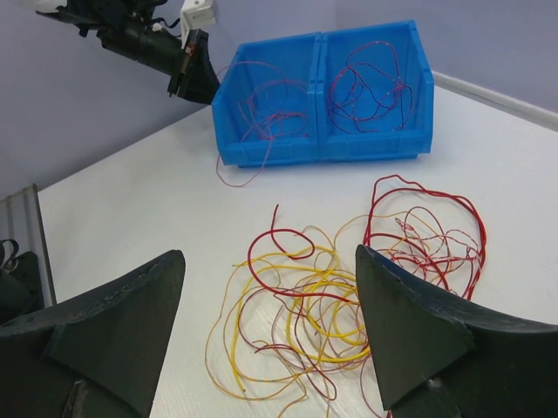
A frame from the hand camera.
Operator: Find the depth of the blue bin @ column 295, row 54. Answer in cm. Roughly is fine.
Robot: 62 cm
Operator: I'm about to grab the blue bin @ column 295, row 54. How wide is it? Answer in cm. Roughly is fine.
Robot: 15 cm
